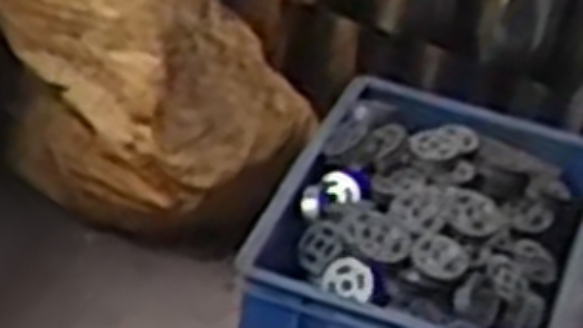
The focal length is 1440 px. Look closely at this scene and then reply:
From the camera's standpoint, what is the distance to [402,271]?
1.395m

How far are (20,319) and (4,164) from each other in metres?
0.229

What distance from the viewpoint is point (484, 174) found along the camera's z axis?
1556 millimetres

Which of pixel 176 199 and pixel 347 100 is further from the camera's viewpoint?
pixel 347 100

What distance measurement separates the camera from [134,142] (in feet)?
4.634

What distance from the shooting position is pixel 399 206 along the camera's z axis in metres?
1.448

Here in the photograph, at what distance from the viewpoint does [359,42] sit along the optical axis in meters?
1.800

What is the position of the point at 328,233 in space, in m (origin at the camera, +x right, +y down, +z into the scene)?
(0.037, 0.069, 1.444)

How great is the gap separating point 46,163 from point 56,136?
0.179 ft

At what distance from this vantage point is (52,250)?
153.8cm

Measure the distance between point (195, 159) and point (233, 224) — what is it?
0.131 m

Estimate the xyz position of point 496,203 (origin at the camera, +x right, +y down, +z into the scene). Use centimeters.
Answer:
(20.7, 4.0, 148.0)

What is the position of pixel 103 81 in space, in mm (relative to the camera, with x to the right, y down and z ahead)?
(-182, -81, 1392)

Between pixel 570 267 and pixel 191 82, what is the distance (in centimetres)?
46.4

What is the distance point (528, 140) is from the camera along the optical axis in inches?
64.83

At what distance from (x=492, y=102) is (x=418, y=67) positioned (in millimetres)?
131

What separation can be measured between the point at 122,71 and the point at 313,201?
26.2 centimetres

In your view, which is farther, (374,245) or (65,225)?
(65,225)

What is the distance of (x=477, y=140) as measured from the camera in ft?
5.270

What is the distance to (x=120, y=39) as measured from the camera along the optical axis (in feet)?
4.484
